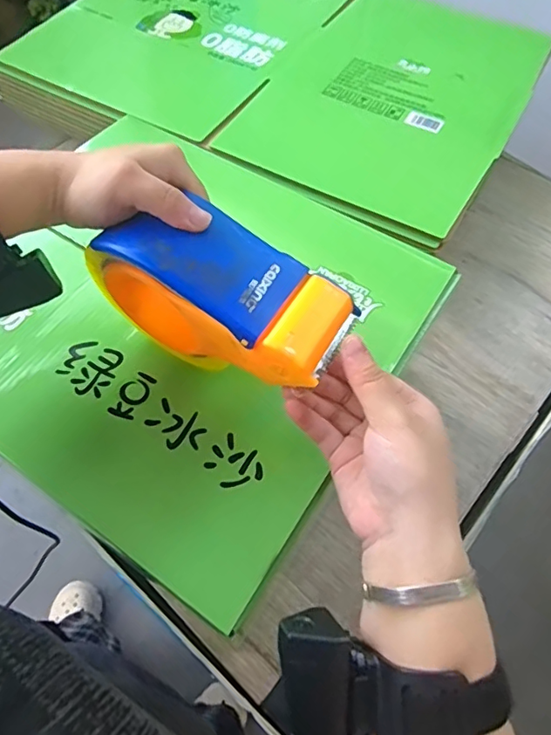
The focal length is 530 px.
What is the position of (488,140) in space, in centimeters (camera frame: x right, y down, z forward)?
(25.7, -27.5, 63.3)

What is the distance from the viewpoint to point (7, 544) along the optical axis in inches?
54.08

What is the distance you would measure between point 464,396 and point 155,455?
0.345 m

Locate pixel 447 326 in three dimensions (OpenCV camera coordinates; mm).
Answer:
(193, -48, 602)

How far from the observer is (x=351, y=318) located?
0.305 metres

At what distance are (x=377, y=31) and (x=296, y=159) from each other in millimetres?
297

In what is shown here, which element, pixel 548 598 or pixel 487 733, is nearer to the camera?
pixel 487 733

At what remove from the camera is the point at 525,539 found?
140.6cm

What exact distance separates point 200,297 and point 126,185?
0.229ft

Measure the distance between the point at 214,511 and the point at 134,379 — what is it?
0.109 metres

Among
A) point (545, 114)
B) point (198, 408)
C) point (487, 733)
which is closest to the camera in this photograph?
point (487, 733)

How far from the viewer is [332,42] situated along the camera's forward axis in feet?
2.412

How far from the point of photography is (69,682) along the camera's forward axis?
0.886 feet

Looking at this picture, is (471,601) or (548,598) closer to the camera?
(471,601)

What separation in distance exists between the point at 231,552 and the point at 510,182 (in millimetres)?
625

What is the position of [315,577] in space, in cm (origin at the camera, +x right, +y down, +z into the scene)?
(3.3, 17.9, 47.4)

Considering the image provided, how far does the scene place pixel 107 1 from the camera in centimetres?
78.0

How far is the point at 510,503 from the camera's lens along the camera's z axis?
1.429 meters

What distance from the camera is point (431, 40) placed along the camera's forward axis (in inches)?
29.38

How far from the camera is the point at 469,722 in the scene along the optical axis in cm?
24.9

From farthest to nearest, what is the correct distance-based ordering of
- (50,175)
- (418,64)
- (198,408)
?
(418,64) → (198,408) → (50,175)

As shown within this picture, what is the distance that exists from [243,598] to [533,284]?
1.690 feet

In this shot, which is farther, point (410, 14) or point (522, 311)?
point (410, 14)
